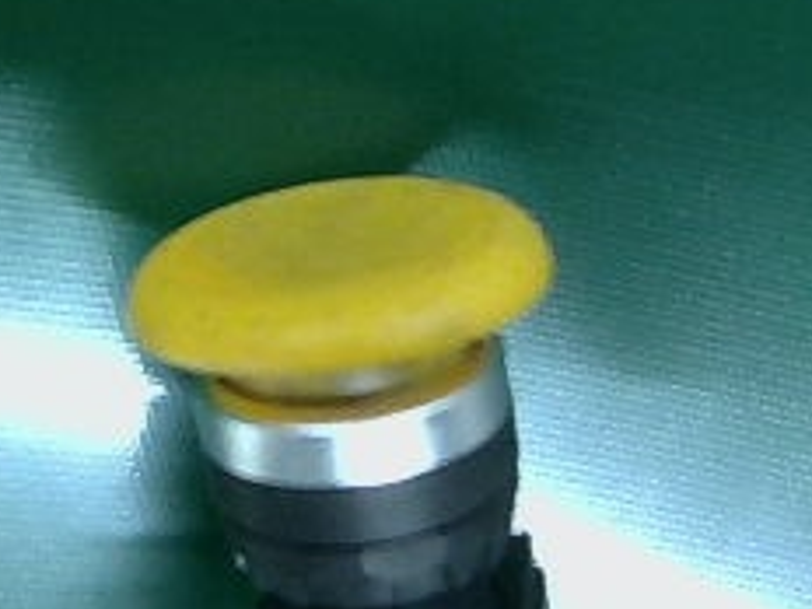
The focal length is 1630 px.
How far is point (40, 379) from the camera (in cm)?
16.1
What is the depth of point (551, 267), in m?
0.167
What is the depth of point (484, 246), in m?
0.153
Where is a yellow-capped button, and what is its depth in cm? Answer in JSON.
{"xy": [299, 288], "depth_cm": 15.1}
